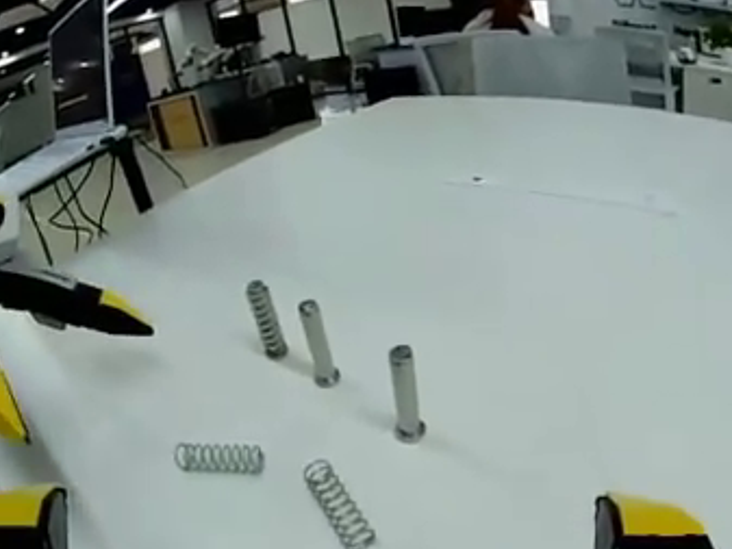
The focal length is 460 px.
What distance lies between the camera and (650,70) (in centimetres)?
227.5

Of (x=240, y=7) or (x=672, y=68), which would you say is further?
(x=240, y=7)

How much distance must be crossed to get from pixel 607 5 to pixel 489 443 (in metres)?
6.248

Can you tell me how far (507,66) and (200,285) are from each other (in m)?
1.107

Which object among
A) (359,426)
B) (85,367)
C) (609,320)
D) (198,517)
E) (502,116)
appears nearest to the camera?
(198,517)

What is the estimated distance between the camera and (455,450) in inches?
9.05

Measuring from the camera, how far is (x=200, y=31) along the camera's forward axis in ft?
18.540

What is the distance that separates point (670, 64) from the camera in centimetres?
215.8

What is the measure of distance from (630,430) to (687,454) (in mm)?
38

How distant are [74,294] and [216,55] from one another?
17.649ft

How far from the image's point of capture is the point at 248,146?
175.45 inches

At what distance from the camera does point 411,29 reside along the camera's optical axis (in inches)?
194.57

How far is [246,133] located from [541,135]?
458.4 centimetres

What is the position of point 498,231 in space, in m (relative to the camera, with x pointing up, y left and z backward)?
(0.043, -0.131, -0.441)

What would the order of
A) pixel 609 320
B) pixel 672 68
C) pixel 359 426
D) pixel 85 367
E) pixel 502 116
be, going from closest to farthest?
pixel 359 426
pixel 609 320
pixel 85 367
pixel 502 116
pixel 672 68

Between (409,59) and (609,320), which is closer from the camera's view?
(609,320)

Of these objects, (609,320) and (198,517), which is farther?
(609,320)

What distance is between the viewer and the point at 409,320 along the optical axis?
0.338 m

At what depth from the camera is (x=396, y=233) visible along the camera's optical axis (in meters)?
0.469

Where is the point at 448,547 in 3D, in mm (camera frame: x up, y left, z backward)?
(-123, -40, -181)

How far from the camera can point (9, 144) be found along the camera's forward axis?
4312 millimetres

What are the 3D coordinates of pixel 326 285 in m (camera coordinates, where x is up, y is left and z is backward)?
(-0.009, 0.034, -0.400)

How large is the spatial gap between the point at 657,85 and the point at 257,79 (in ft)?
13.305
